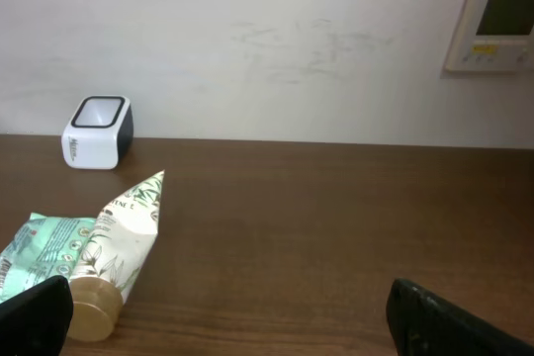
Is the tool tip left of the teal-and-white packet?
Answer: no
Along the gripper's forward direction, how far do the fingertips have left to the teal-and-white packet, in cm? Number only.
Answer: 16.7
